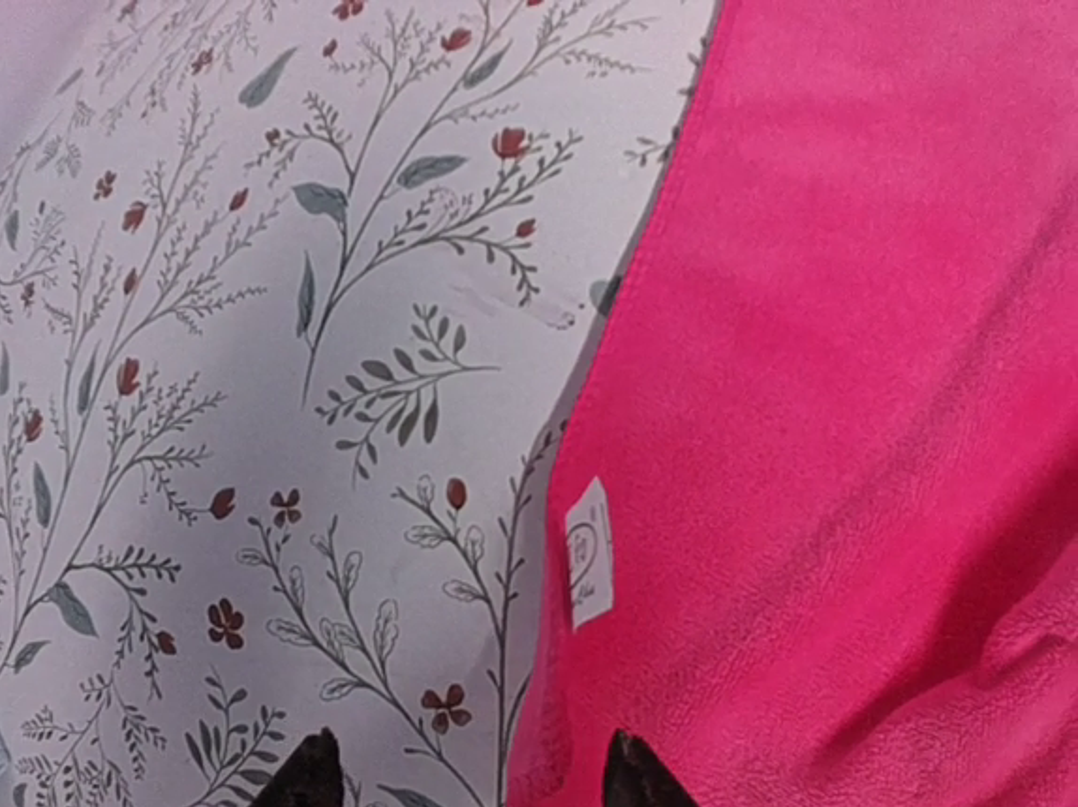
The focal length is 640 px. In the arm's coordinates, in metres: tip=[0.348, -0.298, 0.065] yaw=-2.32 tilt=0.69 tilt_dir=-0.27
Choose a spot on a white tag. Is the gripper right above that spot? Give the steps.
White tag: at (586, 524)
Spot straight below the gripper: (556, 691)
Error right in the picture ≈ 0.006 m
Error up in the picture ≈ 0.040 m
Picture right, in the arm's axes = (cos(yaw), sin(yaw)) = (cos(-2.32), sin(-2.32)) = (-0.681, -0.732)
Picture up, in the arm's axes = (-sin(yaw), cos(yaw)) = (0.732, -0.681)
Move = error right × picture right + error up × picture up = 0.006 × (-0.681, -0.732) + 0.040 × (0.732, -0.681) = (0.025, -0.032) m
Target = tip + move = (0.348, -0.298) + (0.025, -0.032) = (0.373, -0.330) m
Length of the move = √(0.025² + (-0.032)²) = 0.041 m
Lined up (within 0.02 m)? 0.041 ≥ 0.02, so no
